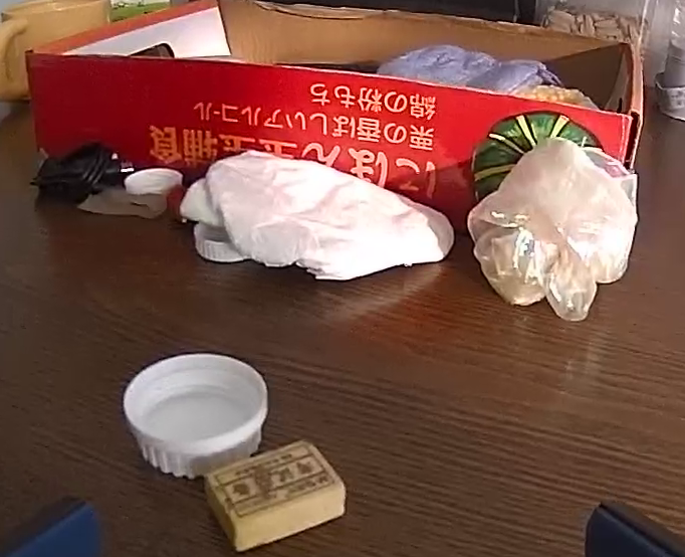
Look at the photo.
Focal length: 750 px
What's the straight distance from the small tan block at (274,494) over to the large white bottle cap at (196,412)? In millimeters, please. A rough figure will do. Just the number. 40
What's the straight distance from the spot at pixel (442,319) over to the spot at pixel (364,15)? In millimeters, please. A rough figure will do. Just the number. 331
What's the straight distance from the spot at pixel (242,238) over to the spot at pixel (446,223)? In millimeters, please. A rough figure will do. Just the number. 93
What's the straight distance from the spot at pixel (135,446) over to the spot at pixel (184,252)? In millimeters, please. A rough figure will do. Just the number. 127
